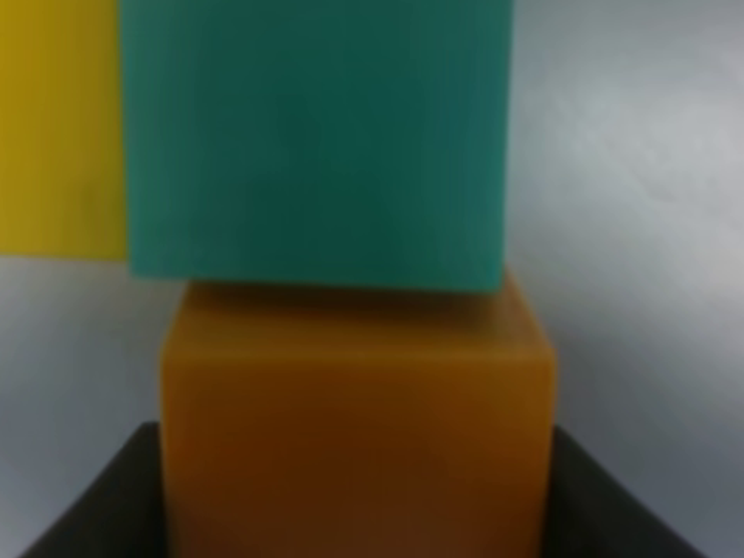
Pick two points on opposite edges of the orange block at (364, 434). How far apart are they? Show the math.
Real size ≈ 4.0 cm
Opposite edges: (160, 434), (550, 434)
Size in the image = 550 - 160 = 390 px
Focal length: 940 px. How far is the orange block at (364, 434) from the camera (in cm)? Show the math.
Distance from the camera = focal length · real size / size in the image = 940 · 4.0 / 390 = 9.6 cm
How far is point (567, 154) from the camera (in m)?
0.14
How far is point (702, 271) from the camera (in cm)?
13.6
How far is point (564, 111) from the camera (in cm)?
13.5
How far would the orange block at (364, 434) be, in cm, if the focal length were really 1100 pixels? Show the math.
Distance from the camera = focal length · real size / size in the image = 1100 · 4.0 / 390 = 11.3 cm
